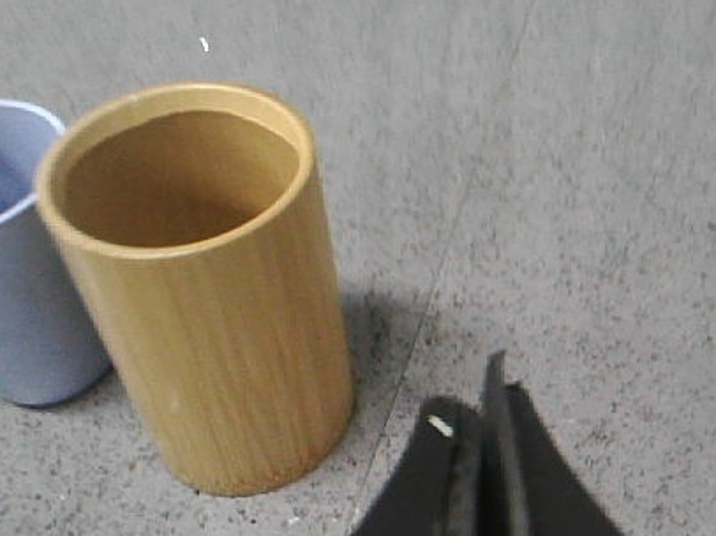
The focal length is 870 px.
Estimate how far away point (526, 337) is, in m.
0.38
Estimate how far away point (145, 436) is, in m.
0.34
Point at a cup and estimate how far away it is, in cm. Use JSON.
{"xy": [182, 208], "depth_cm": 31.3}
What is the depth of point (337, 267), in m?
0.41
